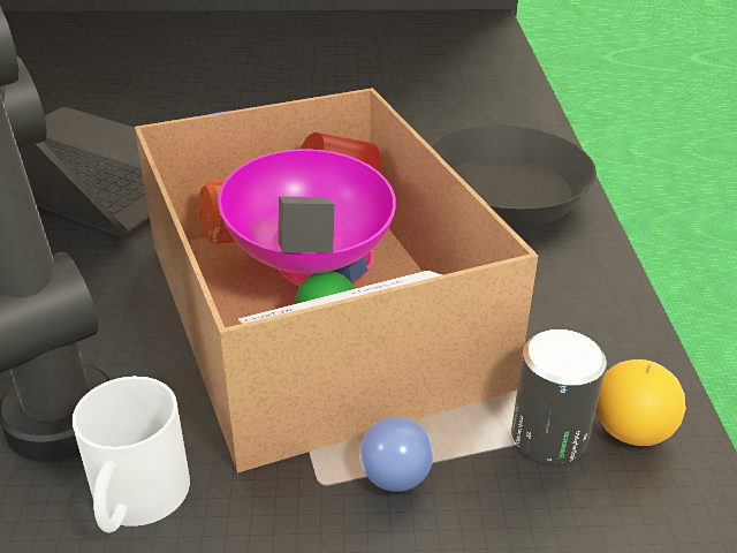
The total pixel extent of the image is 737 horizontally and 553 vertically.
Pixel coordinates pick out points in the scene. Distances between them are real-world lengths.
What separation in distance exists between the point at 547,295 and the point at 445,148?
1.086 ft

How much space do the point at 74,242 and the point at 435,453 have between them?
22.48 inches

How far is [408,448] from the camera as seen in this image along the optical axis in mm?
744

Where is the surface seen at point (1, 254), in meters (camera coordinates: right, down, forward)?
(-0.304, -0.019, 0.708)

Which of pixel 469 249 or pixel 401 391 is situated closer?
pixel 401 391

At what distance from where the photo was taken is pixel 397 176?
1060 mm

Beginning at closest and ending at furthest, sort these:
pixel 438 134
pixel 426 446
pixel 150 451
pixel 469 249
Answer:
1. pixel 150 451
2. pixel 426 446
3. pixel 469 249
4. pixel 438 134

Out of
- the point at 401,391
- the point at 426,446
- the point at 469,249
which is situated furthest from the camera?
the point at 469,249

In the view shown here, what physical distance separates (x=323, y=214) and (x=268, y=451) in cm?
23.2

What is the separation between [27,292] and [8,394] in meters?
0.157

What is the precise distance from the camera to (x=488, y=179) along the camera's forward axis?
4.066 feet

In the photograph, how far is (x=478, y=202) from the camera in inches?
34.19

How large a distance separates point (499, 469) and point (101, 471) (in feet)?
1.176

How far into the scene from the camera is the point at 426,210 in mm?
998

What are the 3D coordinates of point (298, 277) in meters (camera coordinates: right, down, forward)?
(-0.084, 0.001, 1.034)

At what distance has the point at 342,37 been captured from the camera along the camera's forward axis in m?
1.696

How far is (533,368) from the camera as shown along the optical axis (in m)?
0.759

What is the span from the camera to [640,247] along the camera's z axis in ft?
9.117

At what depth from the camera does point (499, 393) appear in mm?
882

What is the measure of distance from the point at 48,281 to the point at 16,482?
0.647 ft

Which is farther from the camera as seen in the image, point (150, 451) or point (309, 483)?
point (309, 483)

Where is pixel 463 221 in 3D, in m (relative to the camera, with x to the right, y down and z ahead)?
(0.101, -0.058, 0.912)
